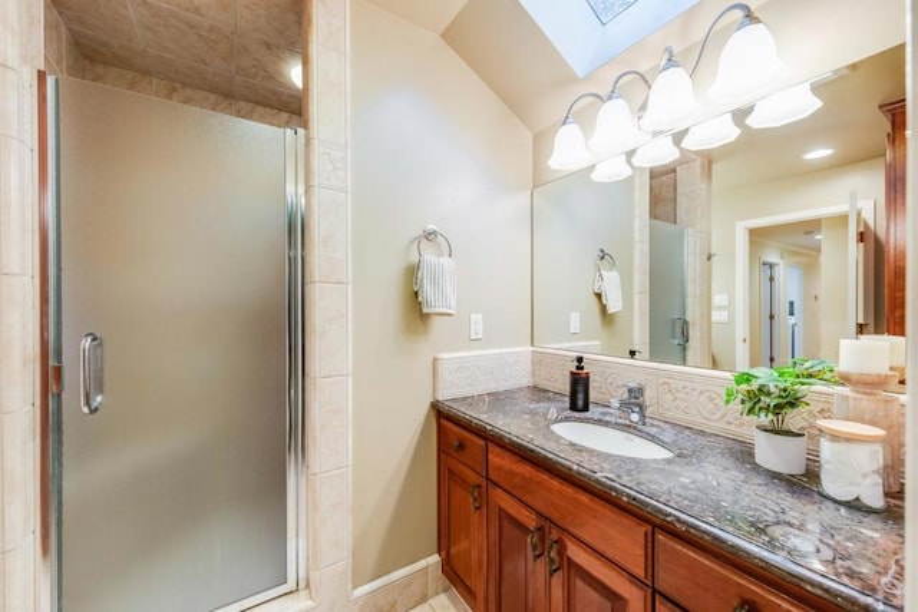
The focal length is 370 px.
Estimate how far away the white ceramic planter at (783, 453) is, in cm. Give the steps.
Opposite edges: (753, 449), (806, 449)
Actual size ≈ 13.0 cm
Size in the image = 806 − 753 = 53 px
Depth = focal length × actual size ÷ size in the image = 370 × 13.0 ÷ 53 = 90.8 cm
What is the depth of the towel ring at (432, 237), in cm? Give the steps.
Opposite edges: (416, 242), (450, 242)
Actual size ≈ 14.8 cm
Size in the image = 450 − 416 = 34 px
Depth = focal length × actual size ÷ size in the image = 370 × 14.8 ÷ 34 = 161.1 cm
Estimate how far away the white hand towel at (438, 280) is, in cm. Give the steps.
Opposite edges: (434, 255), (434, 314)
Actual size ≈ 24.4 cm
Size in the image = 314 − 255 = 59 px
Depth = focal length × actual size ÷ size in the image = 370 × 24.4 ÷ 59 = 153.0 cm
